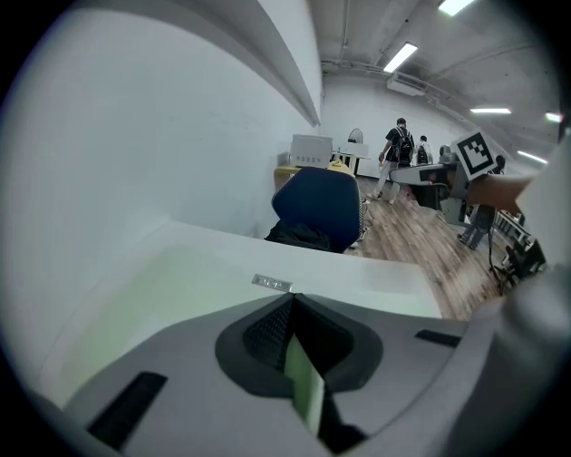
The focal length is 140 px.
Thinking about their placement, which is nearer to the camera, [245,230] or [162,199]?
[162,199]

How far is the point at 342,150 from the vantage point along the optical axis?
2.605 m

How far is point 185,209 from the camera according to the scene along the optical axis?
0.365 meters

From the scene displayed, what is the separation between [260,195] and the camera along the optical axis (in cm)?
87.7

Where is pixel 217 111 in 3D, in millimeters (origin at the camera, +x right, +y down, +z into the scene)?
(-248, -423, 378)

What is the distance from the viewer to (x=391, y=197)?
2315 mm

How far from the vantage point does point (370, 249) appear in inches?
49.45

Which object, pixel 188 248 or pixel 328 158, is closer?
pixel 188 248

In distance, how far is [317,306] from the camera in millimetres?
84

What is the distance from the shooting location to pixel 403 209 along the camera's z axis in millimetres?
2067

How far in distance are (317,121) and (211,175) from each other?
3.391 m

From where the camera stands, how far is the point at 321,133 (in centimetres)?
348.8

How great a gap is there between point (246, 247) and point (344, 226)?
0.445 m

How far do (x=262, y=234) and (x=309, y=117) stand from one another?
8.270 feet

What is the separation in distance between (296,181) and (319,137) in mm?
518

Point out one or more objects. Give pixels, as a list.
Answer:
- small silver label (270, 283)

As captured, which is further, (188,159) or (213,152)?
(213,152)

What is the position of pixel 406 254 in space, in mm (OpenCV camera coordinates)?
(1300, 282, 1168)
